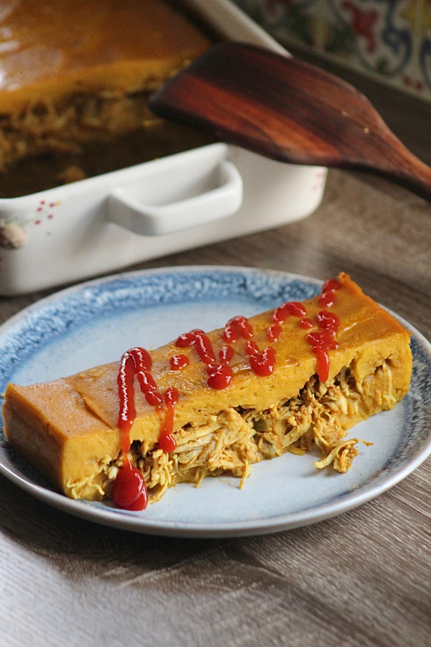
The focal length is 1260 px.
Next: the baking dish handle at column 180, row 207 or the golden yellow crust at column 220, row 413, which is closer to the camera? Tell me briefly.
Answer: The golden yellow crust, it seems.
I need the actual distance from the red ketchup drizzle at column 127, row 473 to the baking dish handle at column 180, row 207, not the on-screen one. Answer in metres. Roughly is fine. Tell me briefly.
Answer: Best guess: 0.20 m.
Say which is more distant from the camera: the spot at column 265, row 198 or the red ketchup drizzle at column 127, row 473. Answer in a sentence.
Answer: That would be the spot at column 265, row 198.
